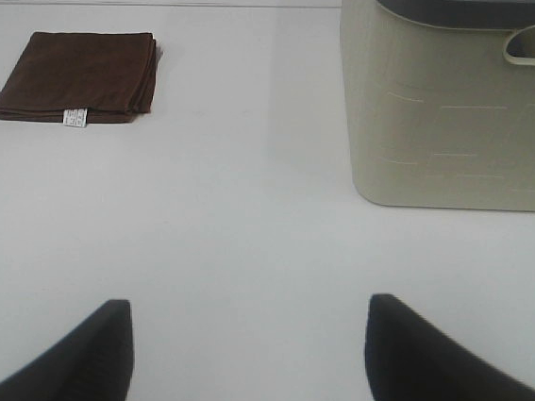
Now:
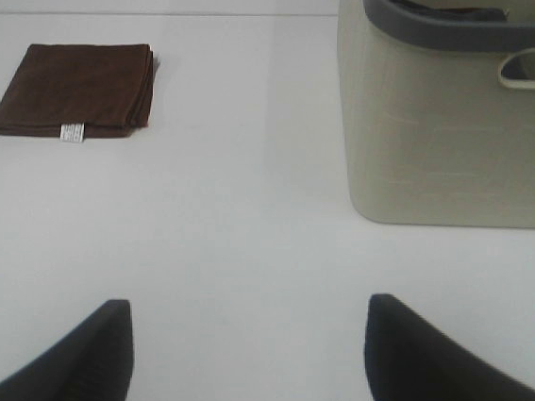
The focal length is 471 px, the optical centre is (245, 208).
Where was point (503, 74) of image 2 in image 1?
[508, 51]
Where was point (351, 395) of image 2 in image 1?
[353, 375]
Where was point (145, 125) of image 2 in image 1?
[148, 111]
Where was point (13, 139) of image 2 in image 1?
[16, 124]
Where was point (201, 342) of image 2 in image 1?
[203, 323]
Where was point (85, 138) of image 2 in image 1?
[88, 123]
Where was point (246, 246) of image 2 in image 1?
[249, 230]
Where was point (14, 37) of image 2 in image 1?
[17, 25]
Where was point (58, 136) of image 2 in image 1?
[60, 121]
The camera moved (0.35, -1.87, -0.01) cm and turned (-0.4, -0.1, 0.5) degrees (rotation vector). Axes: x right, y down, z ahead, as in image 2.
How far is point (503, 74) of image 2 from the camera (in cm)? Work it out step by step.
Match in image 1: (508, 51)
Lens distortion: small
Without the rotation = (508, 51) rotated by (0.4, 0.1, -0.5) degrees = (508, 45)
Parallax in y = 45 - 74 = -29 px
Pixels from centre = 45 - 208 = -163 px
Depth = (focal length * move down - pixels from centre * move ahead) / parallax = (471 * (-1.87) - (-163) * (-0.01)) / (-29) = (-880.77 - 1.63) / (-29) = -882.4 / (-29) = 30.4 cm
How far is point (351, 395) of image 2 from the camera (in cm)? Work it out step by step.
Match in image 1: (353, 375)
Lens distortion: small
Without the rotation = (353, 375) rotated by (0.4, 0.1, -0.5) degrees = (355, 370)
Parallax in y = 370 - 395 = -25 px
Pixels from centre = 370 - 208 = 162 px
Depth = (focal length * move down - pixels from centre * move ahead) / parallax = (471 * (-1.87) - 162 * (-0.01)) / (-25) = (-880.77 - (-1.62)) / (-25) = -879.15 / (-25) = 35.2 cm
